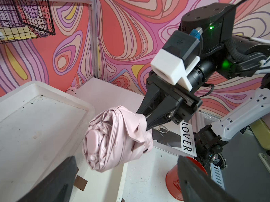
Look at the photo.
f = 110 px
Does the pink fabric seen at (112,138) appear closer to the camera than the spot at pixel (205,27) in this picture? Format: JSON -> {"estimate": true}
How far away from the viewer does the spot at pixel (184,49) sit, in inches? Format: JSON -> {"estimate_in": 5.1}
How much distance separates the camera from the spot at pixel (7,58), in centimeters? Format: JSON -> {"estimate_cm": 37.1}
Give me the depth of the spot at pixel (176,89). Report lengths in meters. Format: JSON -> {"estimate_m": 0.201}
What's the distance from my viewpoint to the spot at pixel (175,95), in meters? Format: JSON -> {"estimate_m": 0.195}
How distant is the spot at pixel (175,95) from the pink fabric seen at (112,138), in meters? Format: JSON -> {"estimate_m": 0.124}
